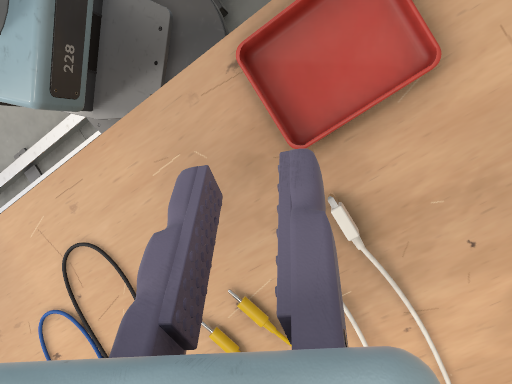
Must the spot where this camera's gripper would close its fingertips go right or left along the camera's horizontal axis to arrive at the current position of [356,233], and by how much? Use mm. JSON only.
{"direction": "right", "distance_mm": 62}

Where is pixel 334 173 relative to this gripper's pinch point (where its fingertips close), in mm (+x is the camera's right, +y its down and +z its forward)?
(49, -6, 145)

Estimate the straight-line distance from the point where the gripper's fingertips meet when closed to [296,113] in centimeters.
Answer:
15.0

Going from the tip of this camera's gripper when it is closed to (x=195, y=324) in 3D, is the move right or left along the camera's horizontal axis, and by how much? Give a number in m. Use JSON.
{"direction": "left", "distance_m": 0.024}

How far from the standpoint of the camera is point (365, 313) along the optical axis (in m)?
0.276

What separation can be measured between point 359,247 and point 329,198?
4.2cm

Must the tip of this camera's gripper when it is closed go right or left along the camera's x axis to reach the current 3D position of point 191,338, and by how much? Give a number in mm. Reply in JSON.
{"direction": "left", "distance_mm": 25}

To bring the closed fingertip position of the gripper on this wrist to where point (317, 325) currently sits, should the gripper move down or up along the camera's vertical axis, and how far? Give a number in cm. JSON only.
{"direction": "down", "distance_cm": 3.3}

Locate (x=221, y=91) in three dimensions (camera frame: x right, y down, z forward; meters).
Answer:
(-0.026, -0.077, 0.272)

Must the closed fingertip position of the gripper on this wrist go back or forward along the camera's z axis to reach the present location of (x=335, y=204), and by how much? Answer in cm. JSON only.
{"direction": "forward", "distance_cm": 13.5}

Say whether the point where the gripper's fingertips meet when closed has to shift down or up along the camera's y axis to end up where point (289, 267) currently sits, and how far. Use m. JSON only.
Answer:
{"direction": "down", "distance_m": 0.025}

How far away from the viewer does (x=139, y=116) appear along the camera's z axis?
292 millimetres

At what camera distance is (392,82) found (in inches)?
9.45

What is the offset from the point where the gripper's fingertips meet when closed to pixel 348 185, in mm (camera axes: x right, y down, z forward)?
(59, 2, 144)

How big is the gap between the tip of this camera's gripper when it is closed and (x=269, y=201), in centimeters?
16.1

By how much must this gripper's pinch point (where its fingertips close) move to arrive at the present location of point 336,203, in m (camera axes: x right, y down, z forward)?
(0.048, 0.015, 0.134)

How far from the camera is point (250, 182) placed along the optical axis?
0.279m

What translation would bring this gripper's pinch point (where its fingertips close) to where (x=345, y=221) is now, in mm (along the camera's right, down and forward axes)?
(54, 28, 133)
